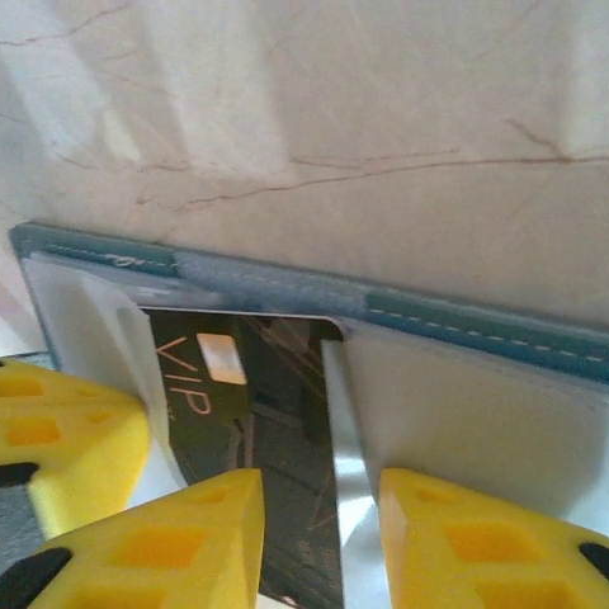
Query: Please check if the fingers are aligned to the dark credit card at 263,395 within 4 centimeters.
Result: Yes.
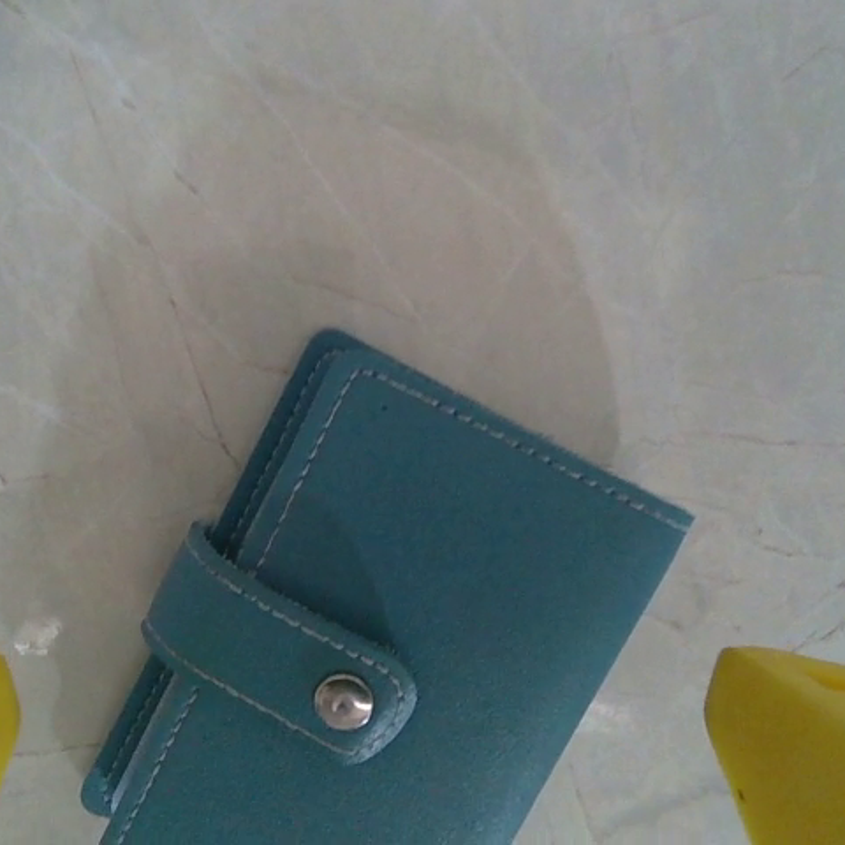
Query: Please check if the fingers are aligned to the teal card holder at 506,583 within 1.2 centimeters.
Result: No.
